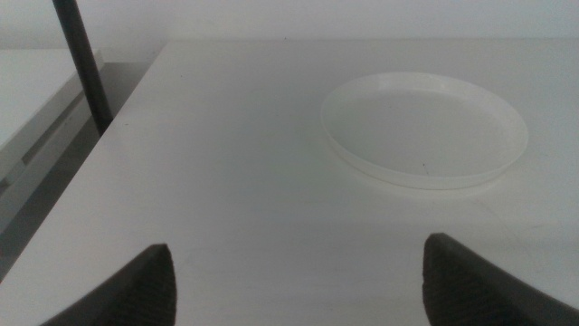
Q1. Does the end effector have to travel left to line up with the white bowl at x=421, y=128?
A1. No

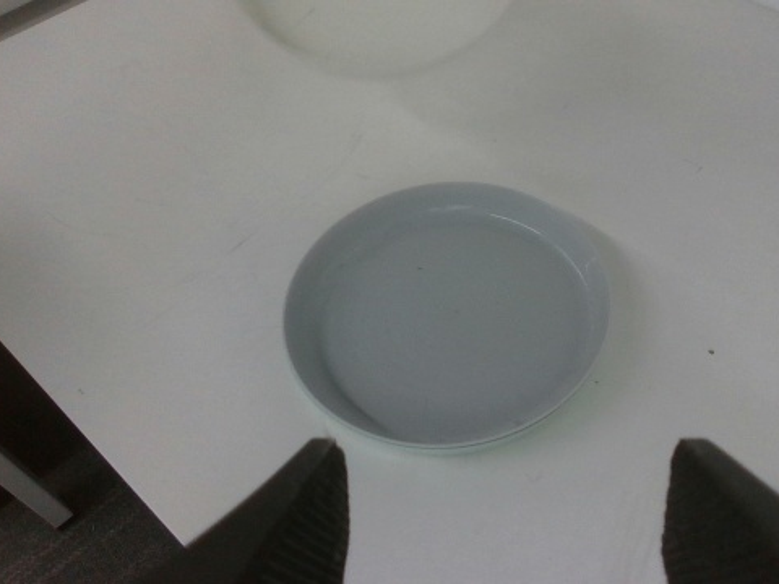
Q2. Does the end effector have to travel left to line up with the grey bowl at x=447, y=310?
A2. Yes

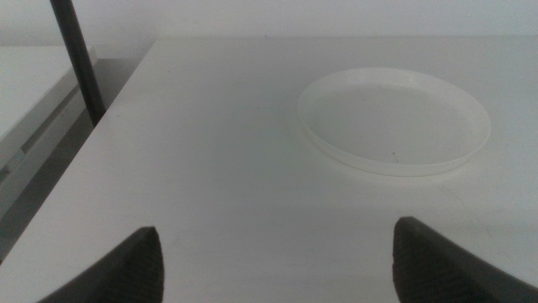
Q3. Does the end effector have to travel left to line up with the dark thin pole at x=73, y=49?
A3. Yes

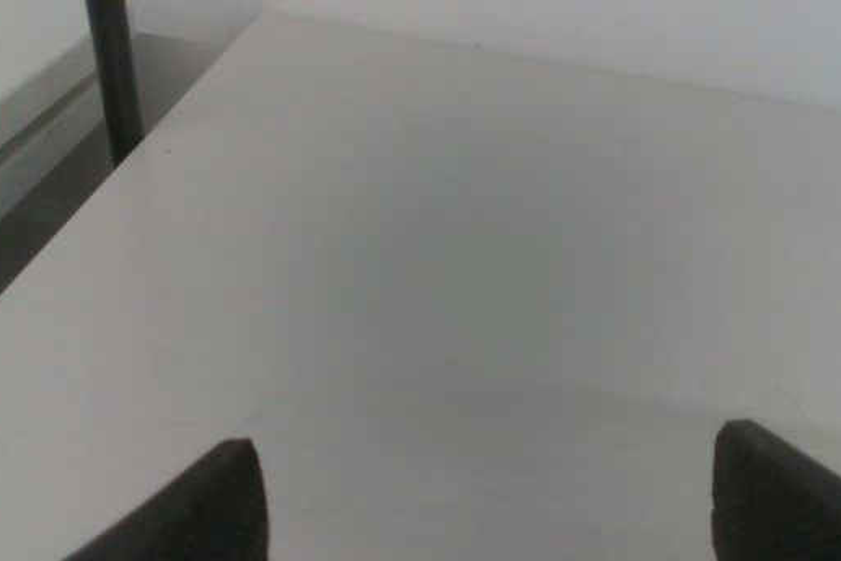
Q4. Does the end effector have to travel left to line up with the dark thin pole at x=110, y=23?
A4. Yes

